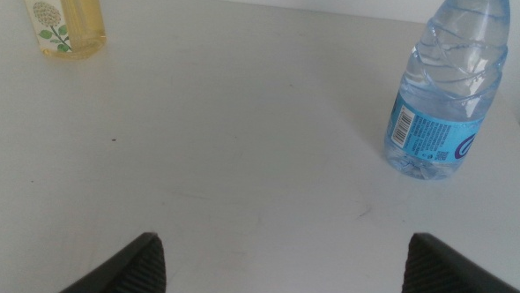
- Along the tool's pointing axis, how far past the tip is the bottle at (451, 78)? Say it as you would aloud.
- Seventeen centimetres
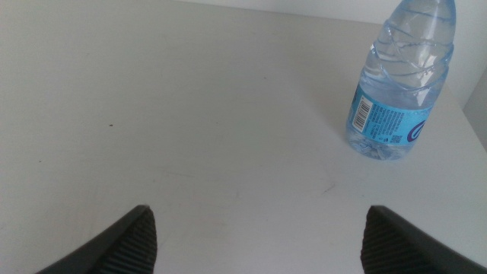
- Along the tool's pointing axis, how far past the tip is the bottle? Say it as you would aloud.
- Sixteen centimetres
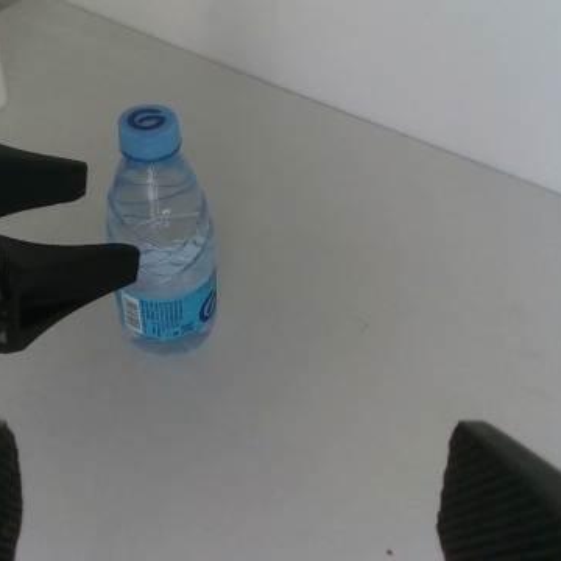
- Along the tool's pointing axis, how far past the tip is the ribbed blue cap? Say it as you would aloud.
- Twenty-six centimetres
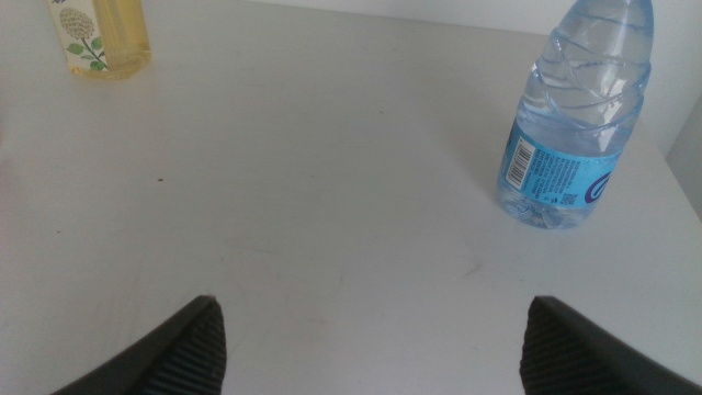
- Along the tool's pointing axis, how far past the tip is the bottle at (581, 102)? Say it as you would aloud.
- Seventeen centimetres
